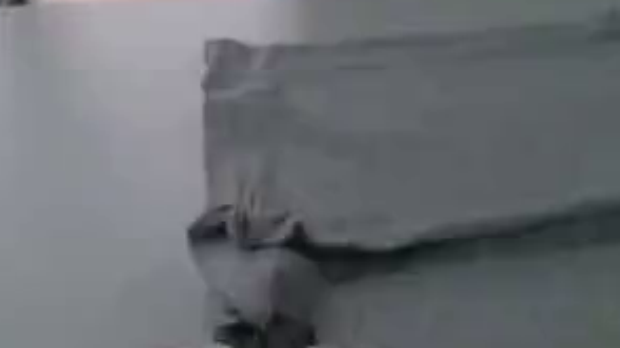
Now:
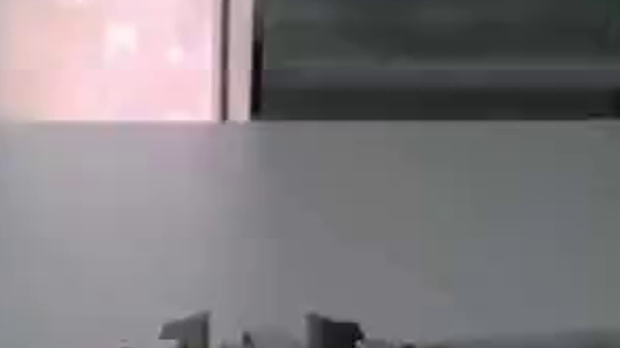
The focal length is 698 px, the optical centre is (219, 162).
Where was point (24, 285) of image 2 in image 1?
[39, 129]
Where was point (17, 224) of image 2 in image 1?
[41, 84]
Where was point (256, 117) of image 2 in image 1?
out of view
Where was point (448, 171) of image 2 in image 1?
[443, 11]
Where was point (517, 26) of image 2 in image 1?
out of view
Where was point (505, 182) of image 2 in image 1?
[496, 15]
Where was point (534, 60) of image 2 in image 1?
out of view
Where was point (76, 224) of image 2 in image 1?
[90, 80]
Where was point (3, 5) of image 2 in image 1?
out of view
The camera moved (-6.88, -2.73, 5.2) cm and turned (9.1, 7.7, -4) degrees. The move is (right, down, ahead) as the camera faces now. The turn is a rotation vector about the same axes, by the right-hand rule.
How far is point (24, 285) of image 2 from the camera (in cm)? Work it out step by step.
Same point in image 1: (39, 129)
Lens distortion: small
With the camera's turn undone = (39, 129) rotated by (-9.1, -7.7, 4) degrees = (-67, 225)
Shift in x = -67 - 24 = -91 px
Pixels from centre = -67 - 219 = -286 px
Depth = (focal length * move right - pixels from centre * move ahead) / shift = (698 * (-6.88) - (-286) * 5.2) / (-91) = (-4802.24 - (-1487.2)) / (-91) = -3315.04 / (-91) = 36.4 cm
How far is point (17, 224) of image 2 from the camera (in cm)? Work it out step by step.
Same point in image 1: (41, 84)
Lens distortion: small
With the camera's turn undone = (41, 84) rotated by (-9.1, -7.7, 4) degrees = (-59, 178)
Shift in x = -59 - 17 = -76 px
Pixels from centre = -59 - 219 = -278 px
Depth = (focal length * move right - pixels from centre * move ahead) / shift = (698 * (-6.88) - (-278) * 5.2) / (-76) = (-4802.24 - (-1445.6)) / (-76) = -3356.64 / (-76) = 44.2 cm
